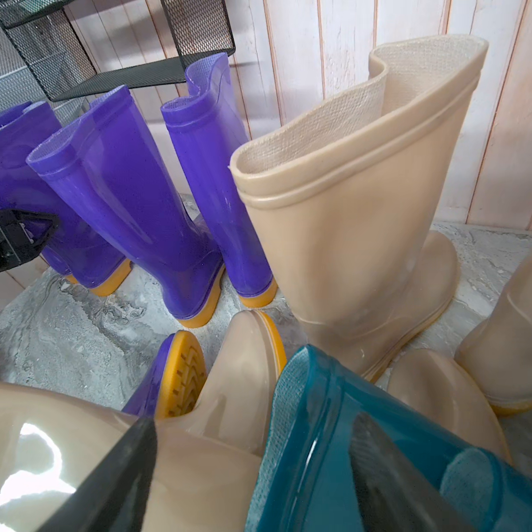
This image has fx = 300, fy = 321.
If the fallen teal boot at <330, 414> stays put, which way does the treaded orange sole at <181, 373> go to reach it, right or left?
right
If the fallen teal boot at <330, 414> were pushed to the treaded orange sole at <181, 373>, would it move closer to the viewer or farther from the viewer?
farther
